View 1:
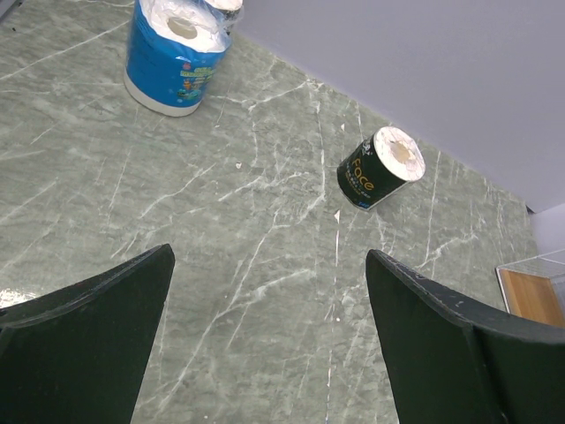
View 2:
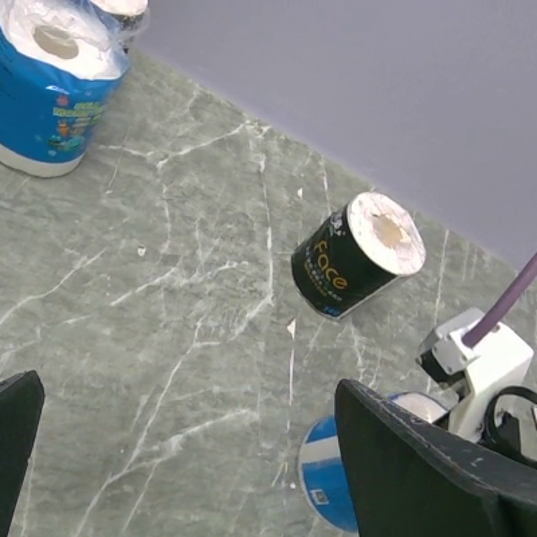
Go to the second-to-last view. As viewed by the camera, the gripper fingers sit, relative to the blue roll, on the right.
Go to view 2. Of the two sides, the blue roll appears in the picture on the left.
